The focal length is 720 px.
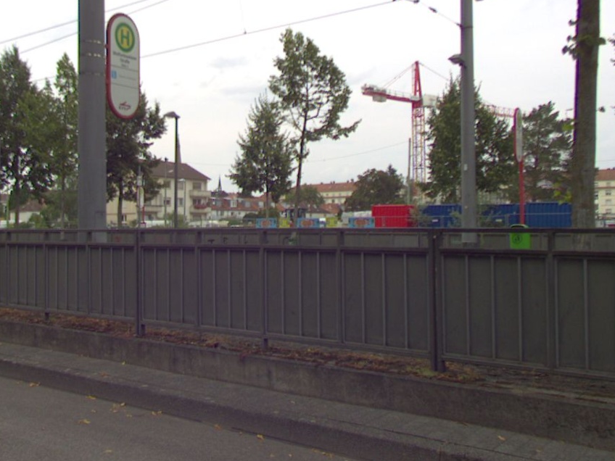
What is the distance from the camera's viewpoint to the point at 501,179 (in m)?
29.5

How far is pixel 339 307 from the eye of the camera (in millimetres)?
5382

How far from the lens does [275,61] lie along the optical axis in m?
19.3

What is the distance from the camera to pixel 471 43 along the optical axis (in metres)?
17.1

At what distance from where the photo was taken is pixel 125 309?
6.62 metres

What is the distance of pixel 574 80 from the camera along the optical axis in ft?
16.2

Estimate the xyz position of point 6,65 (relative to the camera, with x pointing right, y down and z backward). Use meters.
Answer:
(-19.69, -10.55, -44.96)

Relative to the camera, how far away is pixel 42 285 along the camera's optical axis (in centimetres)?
730

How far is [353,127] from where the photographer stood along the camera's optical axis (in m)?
20.1

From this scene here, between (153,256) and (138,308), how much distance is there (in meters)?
0.49

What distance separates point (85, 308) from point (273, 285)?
88.8 inches

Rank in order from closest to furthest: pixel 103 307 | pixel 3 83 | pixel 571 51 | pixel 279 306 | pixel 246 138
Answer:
pixel 571 51
pixel 279 306
pixel 103 307
pixel 246 138
pixel 3 83

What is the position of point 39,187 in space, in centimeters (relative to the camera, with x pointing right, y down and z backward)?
(-1801, -280, -4663)

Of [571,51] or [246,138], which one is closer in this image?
[571,51]

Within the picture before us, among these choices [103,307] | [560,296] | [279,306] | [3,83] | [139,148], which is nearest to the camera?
[560,296]

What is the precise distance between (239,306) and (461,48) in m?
12.8

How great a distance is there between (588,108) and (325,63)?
1520 centimetres

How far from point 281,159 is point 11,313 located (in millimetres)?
26627

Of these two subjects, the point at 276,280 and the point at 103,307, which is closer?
the point at 276,280

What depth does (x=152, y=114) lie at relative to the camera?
4109 centimetres

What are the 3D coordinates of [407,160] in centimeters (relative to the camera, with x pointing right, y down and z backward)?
(853, -597, -6527)

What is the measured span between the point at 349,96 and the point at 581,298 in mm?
15690

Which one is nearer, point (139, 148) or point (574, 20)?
point (574, 20)
